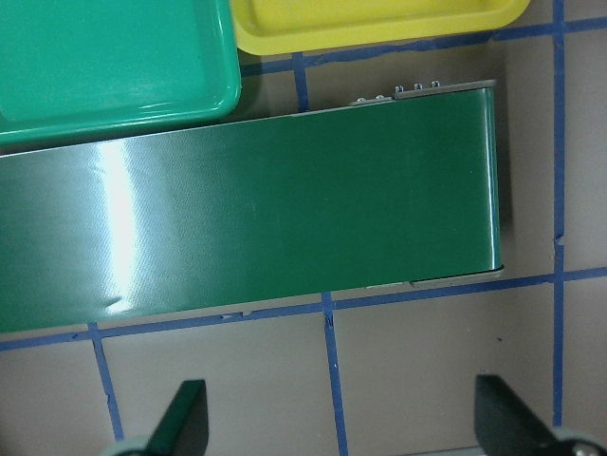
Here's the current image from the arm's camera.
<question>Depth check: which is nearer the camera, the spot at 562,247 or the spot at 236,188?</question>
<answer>The spot at 236,188.</answer>
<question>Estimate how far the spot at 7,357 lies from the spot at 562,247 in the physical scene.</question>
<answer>0.585 metres.</answer>
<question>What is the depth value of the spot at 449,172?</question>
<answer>0.353 metres.</answer>
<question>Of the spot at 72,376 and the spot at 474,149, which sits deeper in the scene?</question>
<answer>The spot at 72,376.</answer>
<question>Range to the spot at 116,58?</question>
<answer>0.394 metres.</answer>
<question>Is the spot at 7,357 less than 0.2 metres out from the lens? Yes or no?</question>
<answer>No.</answer>
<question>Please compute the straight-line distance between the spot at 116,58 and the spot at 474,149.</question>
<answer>0.319 metres.</answer>
